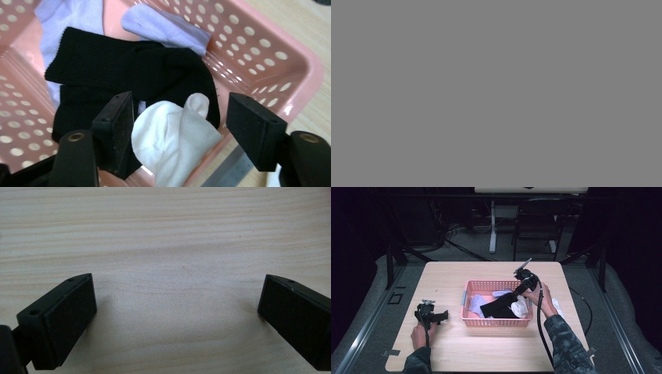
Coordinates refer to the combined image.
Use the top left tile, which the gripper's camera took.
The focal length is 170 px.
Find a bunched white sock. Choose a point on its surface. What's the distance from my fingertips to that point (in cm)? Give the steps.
Where the fingertips would meet: pixel (178, 103), depth ≈ 11.2 cm
Bunched white sock: pixel (172, 136), depth ≈ 16.5 cm
Forward = object depth − fingertip depth = 16.5 − 11.2 = 5.3 cm
Right of the fingertips ≈ -0.2 cm
Down from the fingertips ≈ 3.6 cm
Distance = √(forward² + right² + down²) = √(5.3² + (-0.2)² + 3.6²) = 6.4 cm
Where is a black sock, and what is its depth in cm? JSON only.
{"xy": [129, 70], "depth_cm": 17.3}
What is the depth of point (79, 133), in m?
0.068
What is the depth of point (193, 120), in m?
0.133
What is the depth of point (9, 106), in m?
0.173
